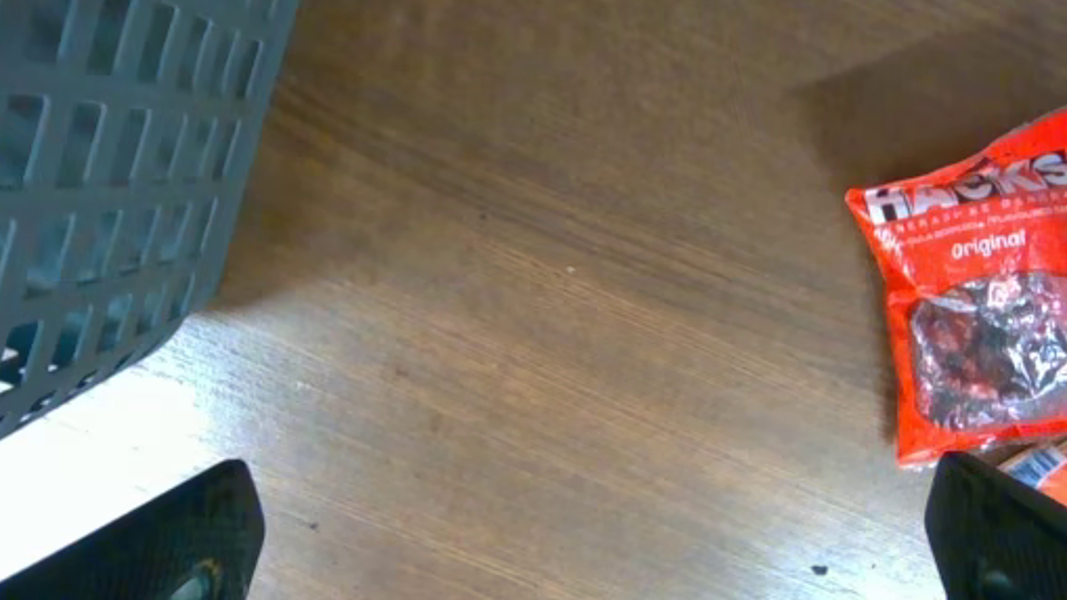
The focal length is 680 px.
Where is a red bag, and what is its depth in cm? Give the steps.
Location: (977, 229)
Edge pixels: (977, 155), (1032, 437)
Size in pixels = √((1032 - 977)² + (437 - 155)²) = 287 px
True size ≈ 13.2 cm
Distance = focal length · true size / size in pixels = 680 · 13.2 / 287 = 31.3 cm
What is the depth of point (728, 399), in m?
0.352
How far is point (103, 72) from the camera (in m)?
0.207
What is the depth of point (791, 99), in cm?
33.7
